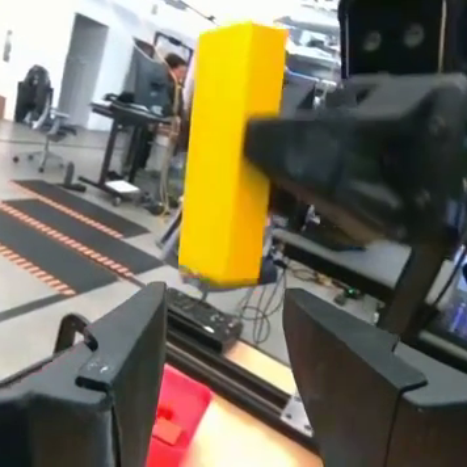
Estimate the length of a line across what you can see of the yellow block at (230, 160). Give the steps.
Actual size ~ 7.5 cm
Edge pixels: (218, 283), (244, 23)
Size in the image = sqrt((244 - 218)**2 + (283 - 23)**2) = 261 px
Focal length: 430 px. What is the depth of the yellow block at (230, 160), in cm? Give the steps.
Distance from the camera = focal length * actual size / size in the image = 430 * 7.5 / 261 = 12.4 cm
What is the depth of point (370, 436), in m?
0.07
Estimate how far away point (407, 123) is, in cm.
14.1
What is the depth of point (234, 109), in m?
0.12
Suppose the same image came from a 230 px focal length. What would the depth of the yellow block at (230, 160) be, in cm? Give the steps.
Distance from the camera = focal length * actual size / size in the image = 230 * 7.5 / 261 = 6.6 cm
